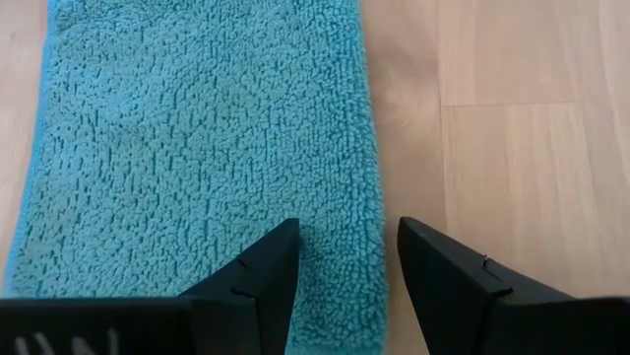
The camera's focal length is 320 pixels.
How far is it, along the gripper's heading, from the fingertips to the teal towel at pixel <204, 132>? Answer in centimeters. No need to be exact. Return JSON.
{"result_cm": 4}
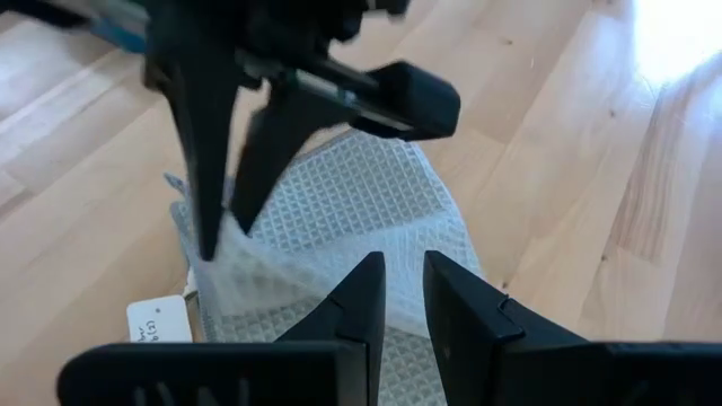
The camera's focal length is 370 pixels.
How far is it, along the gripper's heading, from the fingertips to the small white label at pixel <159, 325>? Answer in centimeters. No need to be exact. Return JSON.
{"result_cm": 9}
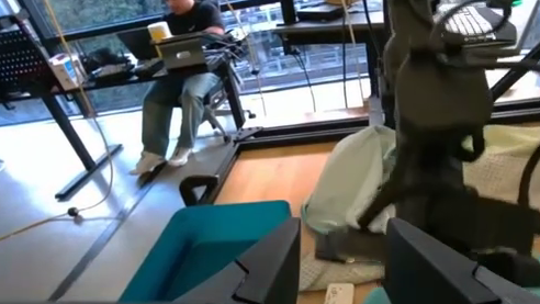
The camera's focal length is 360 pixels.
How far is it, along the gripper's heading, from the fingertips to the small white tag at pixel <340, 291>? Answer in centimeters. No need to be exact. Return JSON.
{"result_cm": 28}
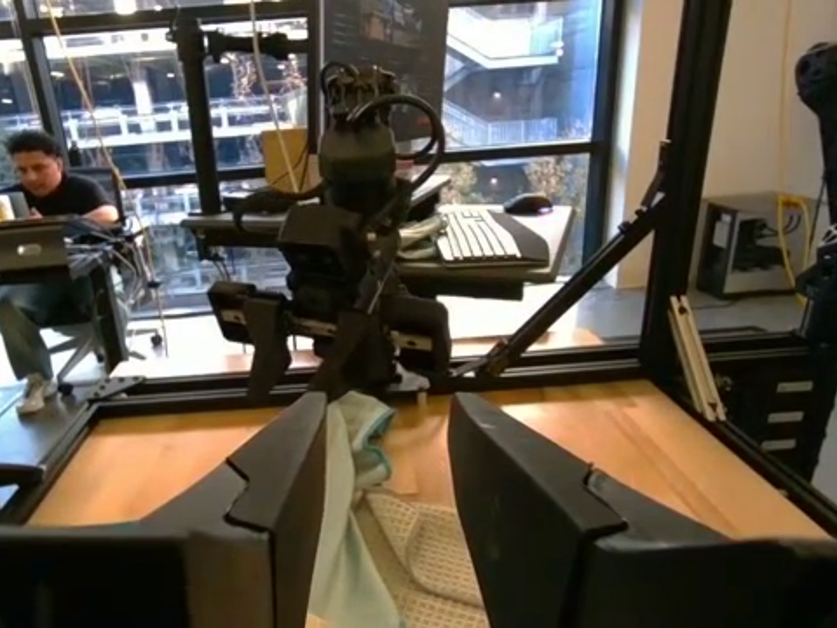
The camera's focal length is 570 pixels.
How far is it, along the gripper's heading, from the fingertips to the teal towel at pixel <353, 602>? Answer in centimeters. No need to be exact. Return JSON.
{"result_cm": 22}
